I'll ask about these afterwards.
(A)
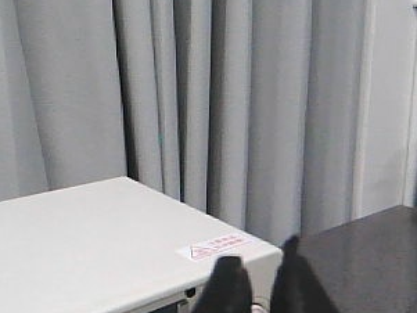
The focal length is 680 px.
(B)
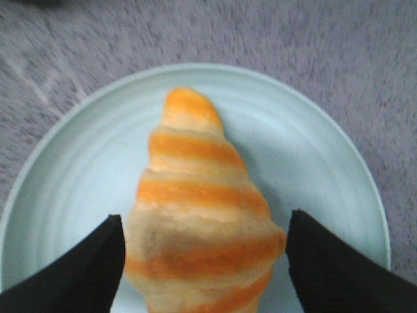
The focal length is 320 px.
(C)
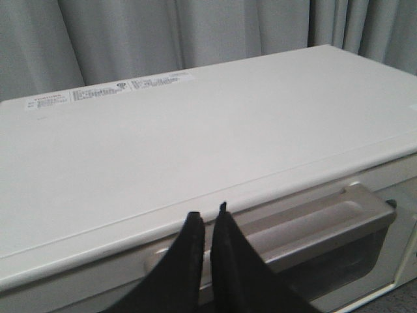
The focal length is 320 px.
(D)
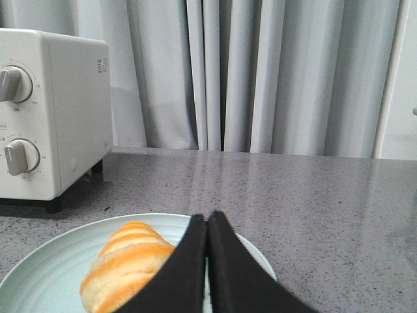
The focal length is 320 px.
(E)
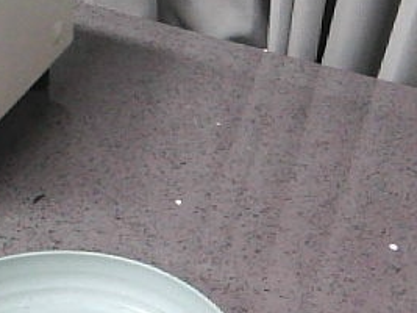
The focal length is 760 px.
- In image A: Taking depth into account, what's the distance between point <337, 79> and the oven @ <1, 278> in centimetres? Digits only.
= 70.6
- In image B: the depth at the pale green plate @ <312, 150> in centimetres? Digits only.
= 19.6
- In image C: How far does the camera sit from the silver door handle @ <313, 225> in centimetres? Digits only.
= 16.9
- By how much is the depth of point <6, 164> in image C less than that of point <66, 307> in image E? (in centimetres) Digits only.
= 23.2
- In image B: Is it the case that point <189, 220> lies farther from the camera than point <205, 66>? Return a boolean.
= false
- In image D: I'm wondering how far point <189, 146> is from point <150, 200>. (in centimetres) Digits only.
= 29.6
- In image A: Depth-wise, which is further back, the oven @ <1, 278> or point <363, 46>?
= point <363, 46>
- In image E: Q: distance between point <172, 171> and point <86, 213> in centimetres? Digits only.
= 7.9
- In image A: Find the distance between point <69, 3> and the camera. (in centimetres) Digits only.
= 73.2
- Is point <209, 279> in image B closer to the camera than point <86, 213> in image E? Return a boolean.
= true
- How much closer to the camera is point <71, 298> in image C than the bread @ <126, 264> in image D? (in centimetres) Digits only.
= 7.6
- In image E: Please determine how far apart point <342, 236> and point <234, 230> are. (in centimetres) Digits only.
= 7.6
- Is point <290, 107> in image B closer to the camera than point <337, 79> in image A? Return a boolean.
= true
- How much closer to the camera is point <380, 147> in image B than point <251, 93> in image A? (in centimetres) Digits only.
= 72.0
